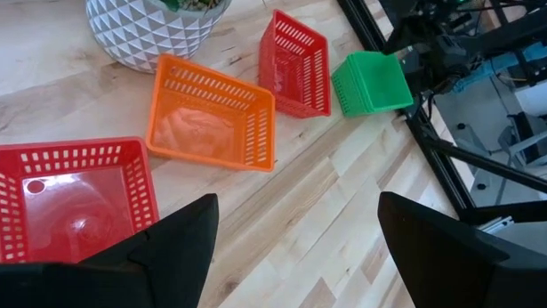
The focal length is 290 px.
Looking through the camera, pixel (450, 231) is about 7.3 cm away.
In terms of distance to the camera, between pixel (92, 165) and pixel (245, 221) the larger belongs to pixel (245, 221).
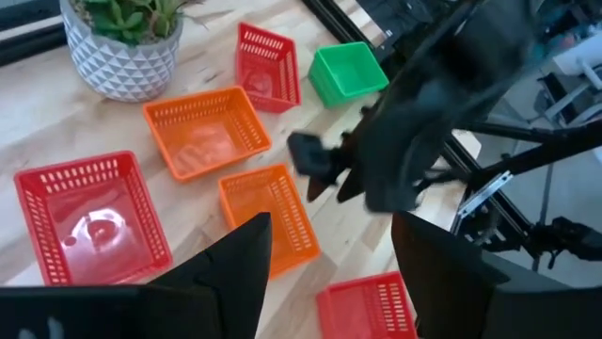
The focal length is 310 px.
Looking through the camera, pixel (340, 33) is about 76.8 cm away.
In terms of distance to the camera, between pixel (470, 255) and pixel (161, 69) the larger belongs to pixel (161, 69).
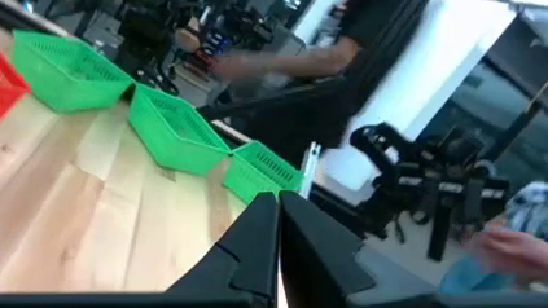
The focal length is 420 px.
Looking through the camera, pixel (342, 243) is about 7.6 cm away.
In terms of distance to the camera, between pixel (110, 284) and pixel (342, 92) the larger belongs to pixel (342, 92).
